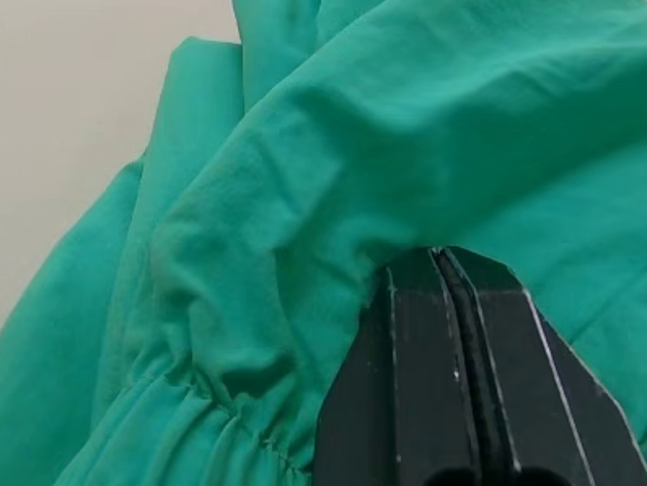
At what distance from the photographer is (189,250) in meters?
0.080

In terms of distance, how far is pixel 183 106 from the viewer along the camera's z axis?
0.117m

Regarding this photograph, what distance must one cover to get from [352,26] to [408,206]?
0.112 ft

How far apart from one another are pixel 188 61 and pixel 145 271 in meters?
0.060

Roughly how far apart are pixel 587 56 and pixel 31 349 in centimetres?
9.6

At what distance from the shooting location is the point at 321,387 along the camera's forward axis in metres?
0.079

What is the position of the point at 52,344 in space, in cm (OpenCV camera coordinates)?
(-3.6, 1.4, 8.9)

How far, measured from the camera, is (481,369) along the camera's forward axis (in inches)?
2.52

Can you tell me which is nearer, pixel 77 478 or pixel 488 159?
pixel 77 478

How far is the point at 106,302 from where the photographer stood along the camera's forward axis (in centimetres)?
9.4

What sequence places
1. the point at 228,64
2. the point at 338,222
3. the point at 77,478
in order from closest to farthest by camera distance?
the point at 77,478, the point at 338,222, the point at 228,64

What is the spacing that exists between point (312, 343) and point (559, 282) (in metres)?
0.040

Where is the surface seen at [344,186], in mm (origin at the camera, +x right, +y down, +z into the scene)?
(3, -8, 92)

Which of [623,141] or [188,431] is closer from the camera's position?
[188,431]

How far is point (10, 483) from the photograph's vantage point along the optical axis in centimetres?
7.9

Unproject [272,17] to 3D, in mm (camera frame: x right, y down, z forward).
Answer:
(-10, -44, 125)

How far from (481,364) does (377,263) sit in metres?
0.029

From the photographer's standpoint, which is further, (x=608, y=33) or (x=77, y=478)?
(x=608, y=33)

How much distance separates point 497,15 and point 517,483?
8.6 cm

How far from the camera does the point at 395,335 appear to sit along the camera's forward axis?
6.6 cm

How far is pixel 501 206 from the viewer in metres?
0.102

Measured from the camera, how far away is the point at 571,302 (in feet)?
0.306

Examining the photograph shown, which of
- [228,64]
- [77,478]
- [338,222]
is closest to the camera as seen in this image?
[77,478]
